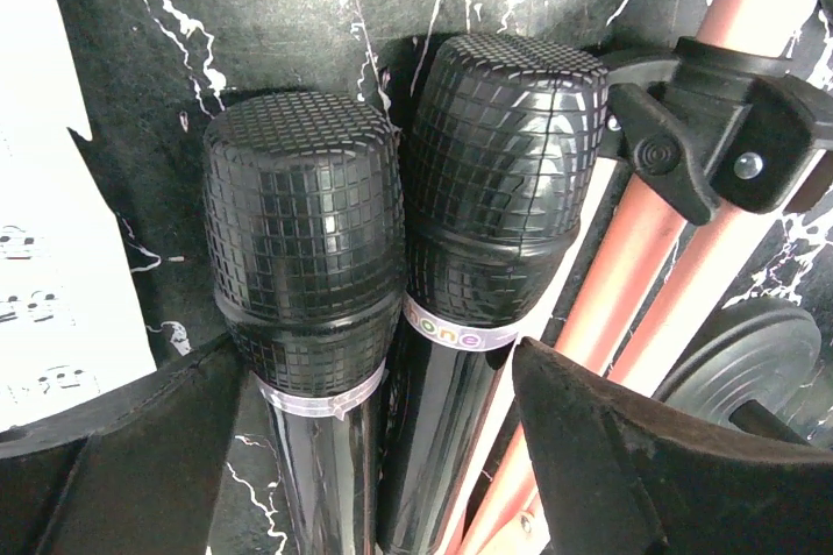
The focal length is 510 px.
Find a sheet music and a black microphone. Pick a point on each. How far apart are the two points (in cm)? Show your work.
Sheet music: pixel (23, 336), depth ≈ 12.6 cm
Black microphone: pixel (301, 193), depth ≈ 8.8 cm
Gap in the image plane ≈ 8.3 cm
Depth gap = 12.6 - 8.8 = 3.8 cm
Total distance = sqrt(gap in the image plane^2 + depth gap^2) = sqrt(8.3^2 + 3.8^2) = 9.1 cm
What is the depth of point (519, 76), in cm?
9.2
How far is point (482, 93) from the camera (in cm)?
9.4
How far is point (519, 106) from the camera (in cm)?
9.3
